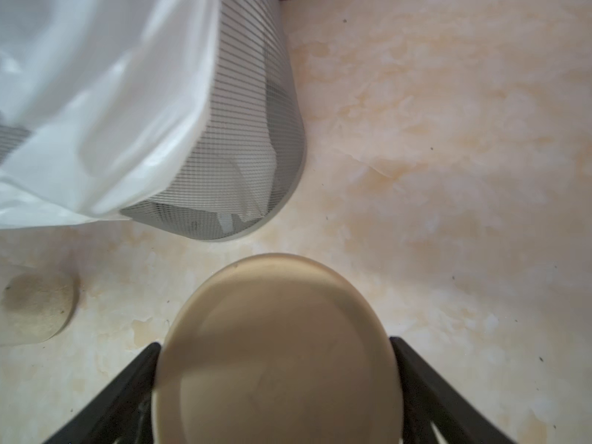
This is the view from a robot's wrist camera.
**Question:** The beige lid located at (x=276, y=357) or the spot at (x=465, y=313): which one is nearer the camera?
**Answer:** The beige lid located at (x=276, y=357).

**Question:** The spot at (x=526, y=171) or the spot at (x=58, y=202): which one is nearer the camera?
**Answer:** The spot at (x=58, y=202).

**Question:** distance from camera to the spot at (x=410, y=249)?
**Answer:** Approx. 9.7 inches.

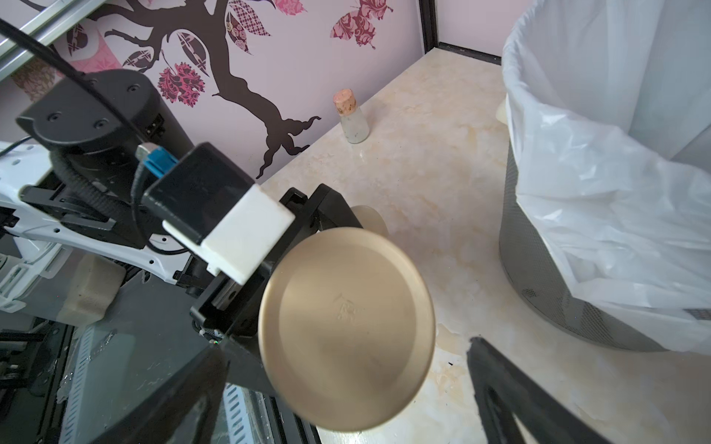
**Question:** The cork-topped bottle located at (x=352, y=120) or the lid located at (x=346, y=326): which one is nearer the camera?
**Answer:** The lid.

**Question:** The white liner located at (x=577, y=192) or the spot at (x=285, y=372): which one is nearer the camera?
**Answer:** The spot at (x=285, y=372).

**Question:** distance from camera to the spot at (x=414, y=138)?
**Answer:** Approx. 22.5 inches.

